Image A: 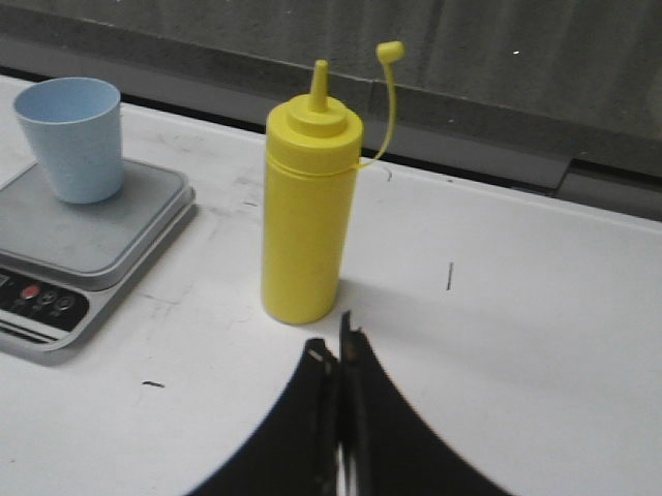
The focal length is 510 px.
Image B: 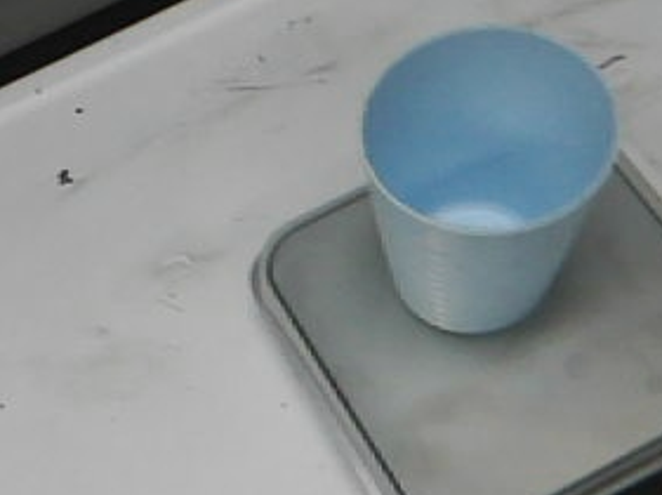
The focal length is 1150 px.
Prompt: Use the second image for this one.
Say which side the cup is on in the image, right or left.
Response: right

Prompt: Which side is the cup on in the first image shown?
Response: left

